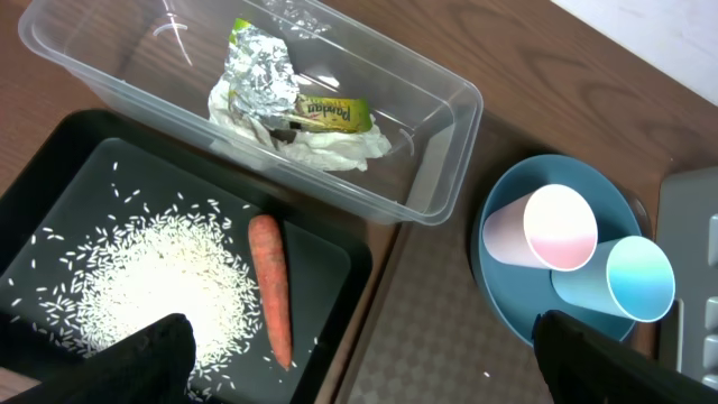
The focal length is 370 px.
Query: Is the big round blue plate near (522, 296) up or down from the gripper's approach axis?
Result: It's down.
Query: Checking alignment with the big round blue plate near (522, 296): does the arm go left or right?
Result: Right!
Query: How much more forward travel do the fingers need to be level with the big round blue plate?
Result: Close to 23.3 centimetres.
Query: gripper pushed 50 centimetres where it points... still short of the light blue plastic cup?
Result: No
